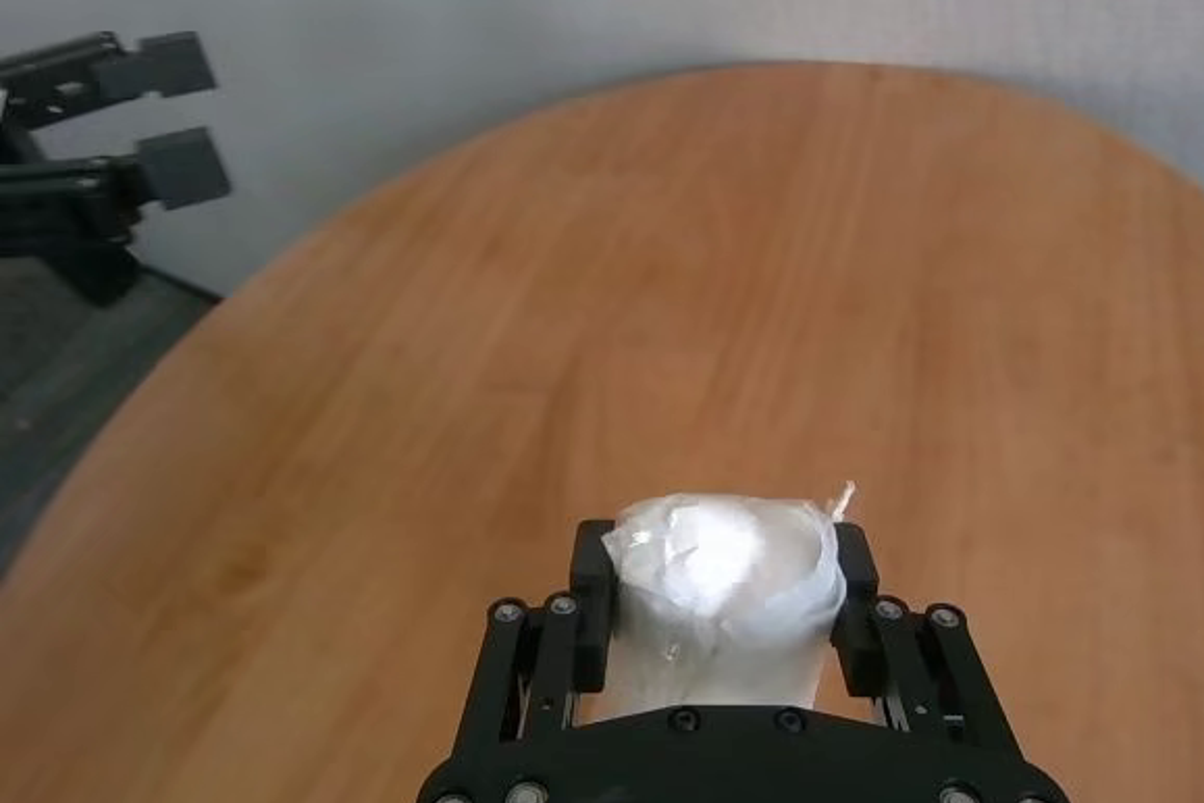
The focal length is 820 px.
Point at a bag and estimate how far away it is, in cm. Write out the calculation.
Location: (718, 602)
Edge pixels: (620, 606), (845, 598)
Span in pixels = √((845 − 620)² + (606 − 598)²) = 225 px
Physical span ≈ 3.9 cm
Depth = focal length × physical span / span in pixels = 820 × 3.9 / 225 = 14.2 cm
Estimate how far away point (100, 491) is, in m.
0.435
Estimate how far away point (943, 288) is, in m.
0.358
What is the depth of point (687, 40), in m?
0.567
